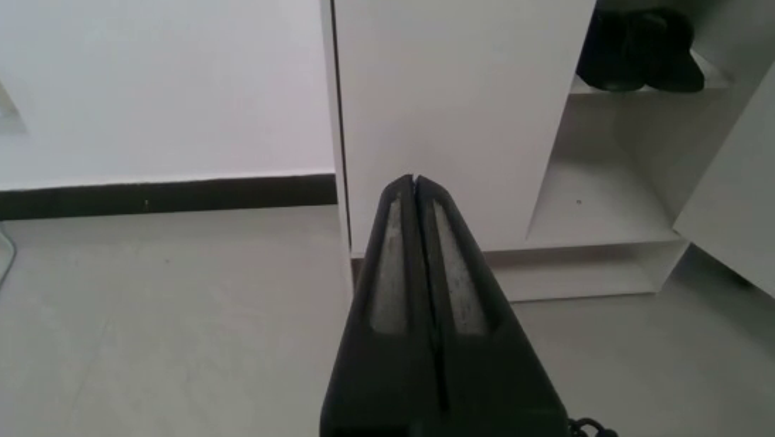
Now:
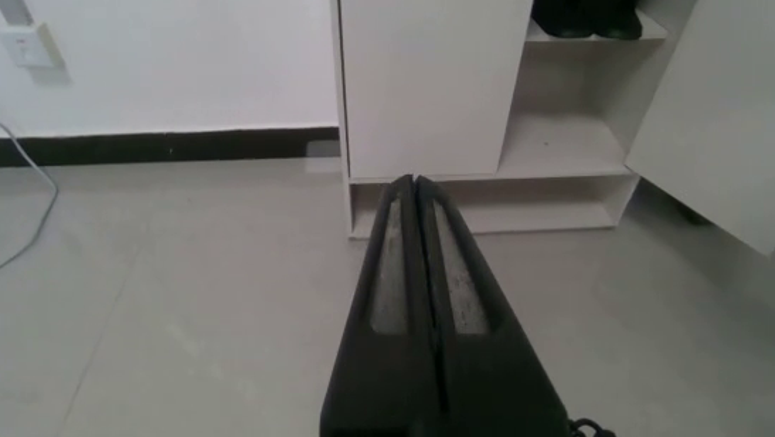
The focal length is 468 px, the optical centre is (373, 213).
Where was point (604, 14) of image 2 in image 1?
[654, 60]
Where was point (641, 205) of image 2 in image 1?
[683, 263]
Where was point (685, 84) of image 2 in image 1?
[758, 146]
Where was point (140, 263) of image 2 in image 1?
[105, 347]
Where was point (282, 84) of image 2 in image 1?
[271, 130]
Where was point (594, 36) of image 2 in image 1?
[645, 87]
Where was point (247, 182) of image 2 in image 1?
[232, 240]
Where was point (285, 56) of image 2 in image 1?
[274, 99]
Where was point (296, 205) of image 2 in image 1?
[289, 269]
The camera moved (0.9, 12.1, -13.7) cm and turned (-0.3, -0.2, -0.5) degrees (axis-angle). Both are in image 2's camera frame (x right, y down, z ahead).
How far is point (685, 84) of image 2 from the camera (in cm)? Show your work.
Match in image 1: (758, 146)
Lens distortion: small
Corrected for the turn = (758, 146) rotated by (0.3, 0.2, 0.5) degrees = (762, 147)
Parallax in x = 762 - 685 = 77 px
Pixels from centre = 762 - 373 = 389 px
Depth = (focal length * move right - pixels from centre * move ahead) / parallax = (468 * 0.9 - 389 * (-13.7)) / 77 = (421.2 - (-5329.3)) / 77 = 5750.5 / 77 = 74.7 cm
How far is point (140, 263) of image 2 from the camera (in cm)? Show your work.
Match in image 1: (105, 347)
Lens distortion: small
Corrected for the turn = (105, 347) rotated by (0.3, 0.2, 0.5) degrees = (106, 342)
Parallax in y = 342 - 263 = 79 px
Pixels from centre = 342 - 213 = 129 px
Depth = (focal length * move down - pixels from centre * move ahead) / parallax = (468 * 12.1 - 129 * (-13.7)) / 79 = (5662.8 - (-1767.3)) / 79 = 7430.1 / 79 = 94.1 cm
